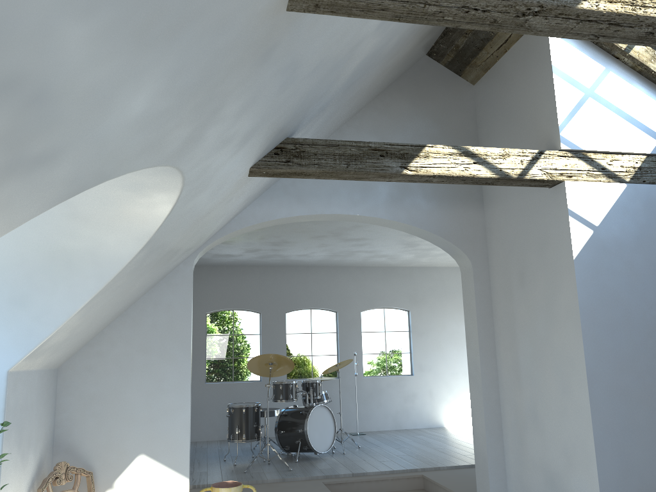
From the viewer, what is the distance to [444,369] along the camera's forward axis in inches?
413

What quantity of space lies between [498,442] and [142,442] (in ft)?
10.1

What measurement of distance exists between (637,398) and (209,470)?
4945mm

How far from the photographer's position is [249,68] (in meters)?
2.28

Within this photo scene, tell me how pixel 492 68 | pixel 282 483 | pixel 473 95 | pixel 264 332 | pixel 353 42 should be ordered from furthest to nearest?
pixel 264 332 > pixel 282 483 > pixel 473 95 > pixel 492 68 > pixel 353 42

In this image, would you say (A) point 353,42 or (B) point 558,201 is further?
(B) point 558,201

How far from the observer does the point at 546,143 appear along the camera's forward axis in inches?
177

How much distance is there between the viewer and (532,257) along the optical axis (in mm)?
4682

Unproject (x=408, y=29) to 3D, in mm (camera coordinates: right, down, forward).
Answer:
(571, -1536, 4035)

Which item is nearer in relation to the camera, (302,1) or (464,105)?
(302,1)

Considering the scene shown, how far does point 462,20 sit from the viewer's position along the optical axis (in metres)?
2.17

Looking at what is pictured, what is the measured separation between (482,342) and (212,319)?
5809 mm

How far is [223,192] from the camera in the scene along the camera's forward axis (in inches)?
150

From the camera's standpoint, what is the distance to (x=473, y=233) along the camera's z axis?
5437 millimetres

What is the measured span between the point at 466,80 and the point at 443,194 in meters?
1.25

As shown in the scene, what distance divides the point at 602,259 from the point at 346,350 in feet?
21.2

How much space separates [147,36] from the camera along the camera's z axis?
151 centimetres

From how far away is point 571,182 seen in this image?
428 cm

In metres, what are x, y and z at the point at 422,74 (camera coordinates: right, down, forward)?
(0.94, -1.71, 5.65)

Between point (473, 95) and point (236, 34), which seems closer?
point (236, 34)

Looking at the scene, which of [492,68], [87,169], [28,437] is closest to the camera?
[87,169]

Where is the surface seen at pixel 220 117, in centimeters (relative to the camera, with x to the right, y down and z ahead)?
(-47, -56, 250)

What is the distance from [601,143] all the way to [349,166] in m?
2.03
